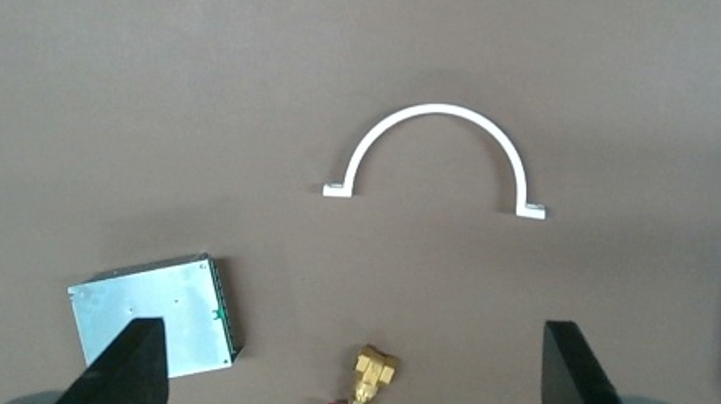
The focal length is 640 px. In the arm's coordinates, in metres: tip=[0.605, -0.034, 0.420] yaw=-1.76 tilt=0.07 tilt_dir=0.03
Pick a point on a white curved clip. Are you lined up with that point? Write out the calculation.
White curved clip: at (332, 190)
Spot straight below the gripper: (392, 174)
Gap right in the image ≈ -0.052 m
Gap up in the image ≈ -0.010 m
Image right, in the arm's axes = (cos(yaw), sin(yaw)) = (cos(-1.76), sin(-1.76)) = (-0.188, -0.982)
Image up, in the arm's axes = (-sin(yaw), cos(yaw)) = (0.982, -0.188)
Move = gap right * image right + gap up * image up = -0.052 * (-0.188, -0.982) + (-0.010) * (0.982, -0.188) = (0.000, 0.053) m
Goal = tip + move = (0.605, -0.034) + (0.000, 0.053) = (0.605, 0.019) m
Length of the move = sqrt(0.000^2 + 0.053^2) = 0.053 m
Lined up (within 0.02 m)? 0.053 >= 0.02, so no
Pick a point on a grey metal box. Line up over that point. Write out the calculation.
Grey metal box: at (179, 289)
Spot straight below the gripper: (392, 174)
Gap right in the image ≈ -0.188 m
Gap up in the image ≈ -0.095 m
Image right, in the arm's axes = (cos(yaw), sin(yaw)) = (cos(-1.76), sin(-1.76)) = (-0.188, -0.982)
Image up, in the arm's axes = (-sin(yaw), cos(yaw)) = (0.982, -0.188)
Move = gap right * image right + gap up * image up = -0.188 * (-0.188, -0.982) + (-0.095) * (0.982, -0.188) = (-0.058, 0.202) m
Goal = tip + move = (0.605, -0.034) + (-0.058, 0.202) = (0.547, 0.168) m
Length of the move = sqrt((-0.058)^2 + 0.202^2) = 0.210 m
Lined up before moving (within 0.02 m)? 0.210 >= 0.02, so no
